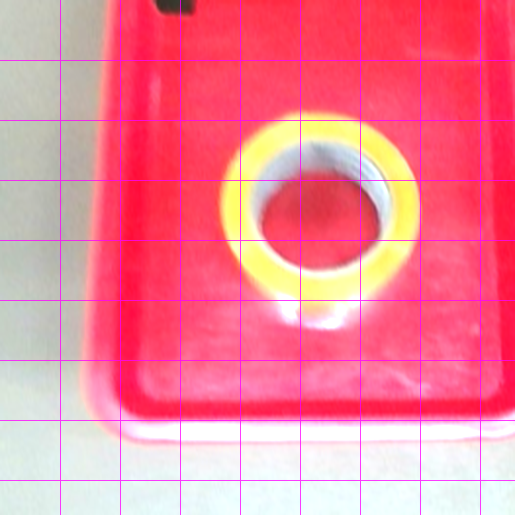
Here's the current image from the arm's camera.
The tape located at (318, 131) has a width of 4.5 inches.
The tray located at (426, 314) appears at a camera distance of 18.5 inches.
